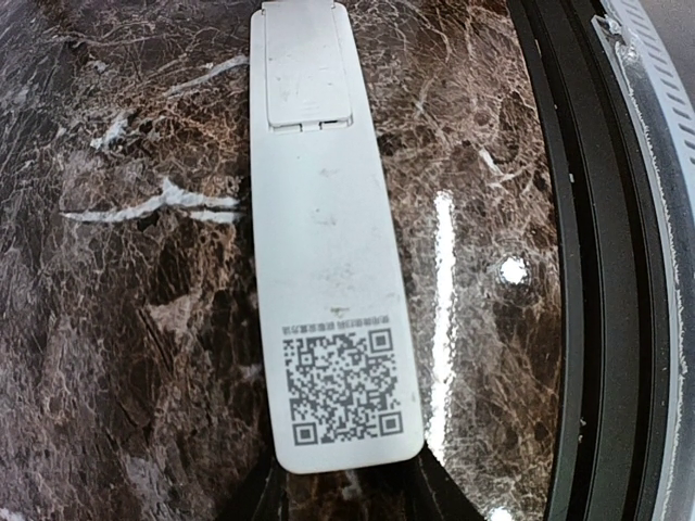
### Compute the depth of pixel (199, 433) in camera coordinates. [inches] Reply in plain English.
The z-distance from the camera to pixel (199, 433) is 3.8 inches.

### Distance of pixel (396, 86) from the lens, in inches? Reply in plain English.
Pixel (396, 86) sits 5.1 inches from the camera.

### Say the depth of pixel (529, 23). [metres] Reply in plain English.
Pixel (529, 23) appears at a camera distance of 0.146 metres.

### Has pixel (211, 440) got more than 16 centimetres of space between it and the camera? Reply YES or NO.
NO.

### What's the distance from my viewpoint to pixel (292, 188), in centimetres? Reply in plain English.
Pixel (292, 188) has a depth from the camera of 9.4 centimetres.

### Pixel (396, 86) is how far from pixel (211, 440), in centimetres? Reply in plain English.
The direct distance between pixel (211, 440) and pixel (396, 86) works out to 13.7 centimetres.

